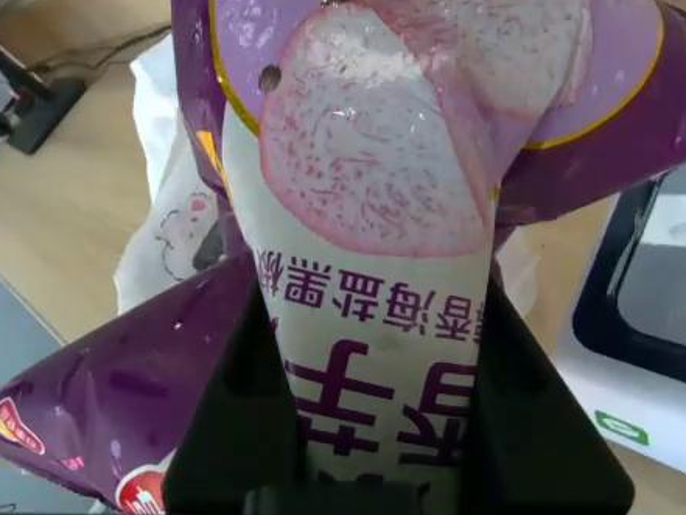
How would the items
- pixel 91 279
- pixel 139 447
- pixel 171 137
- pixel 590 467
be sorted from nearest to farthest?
pixel 590 467
pixel 139 447
pixel 171 137
pixel 91 279

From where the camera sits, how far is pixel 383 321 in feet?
0.25

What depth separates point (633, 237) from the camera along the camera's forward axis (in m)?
0.21

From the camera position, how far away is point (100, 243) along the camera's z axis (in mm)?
556

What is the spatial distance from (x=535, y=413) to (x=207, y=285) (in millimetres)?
71

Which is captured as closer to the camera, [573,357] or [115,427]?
[115,427]

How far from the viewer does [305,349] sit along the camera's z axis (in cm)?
7.8

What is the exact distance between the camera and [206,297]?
110 mm

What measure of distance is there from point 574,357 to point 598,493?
0.14 meters

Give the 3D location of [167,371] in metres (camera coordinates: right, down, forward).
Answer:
(-0.035, 0.023, 0.100)

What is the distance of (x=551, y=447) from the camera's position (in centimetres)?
7.0

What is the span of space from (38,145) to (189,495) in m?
0.98

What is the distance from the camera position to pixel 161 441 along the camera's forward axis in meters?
0.10

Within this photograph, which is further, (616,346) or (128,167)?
(128,167)

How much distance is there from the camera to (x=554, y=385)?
81mm

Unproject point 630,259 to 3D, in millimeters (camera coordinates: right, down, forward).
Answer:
(117, 1, 209)

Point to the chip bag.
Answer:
(395,185)
